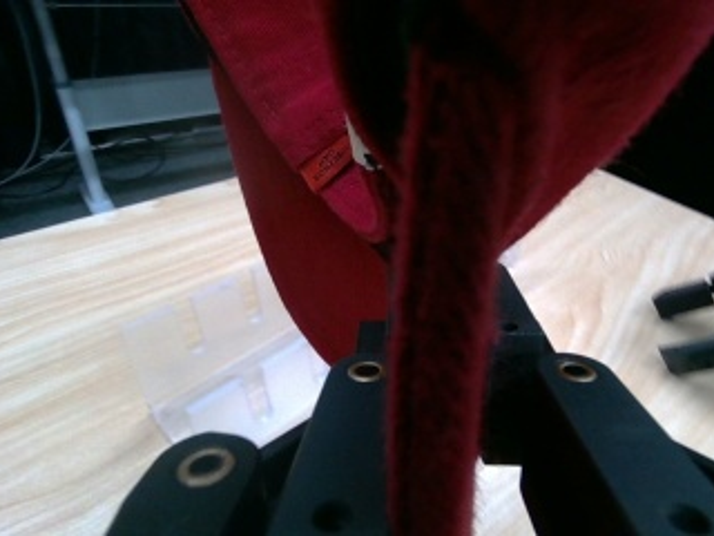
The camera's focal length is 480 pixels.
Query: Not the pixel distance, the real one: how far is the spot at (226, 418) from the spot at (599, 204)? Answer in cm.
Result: 45.4 centimetres
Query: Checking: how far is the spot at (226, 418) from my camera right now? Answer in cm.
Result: 25.1 centimetres
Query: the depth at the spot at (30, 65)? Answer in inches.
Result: 60.4 inches
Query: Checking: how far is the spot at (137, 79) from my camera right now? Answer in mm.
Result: 1590 millimetres
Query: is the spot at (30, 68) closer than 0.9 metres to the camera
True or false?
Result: false
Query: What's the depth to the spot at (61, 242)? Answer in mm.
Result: 409 millimetres
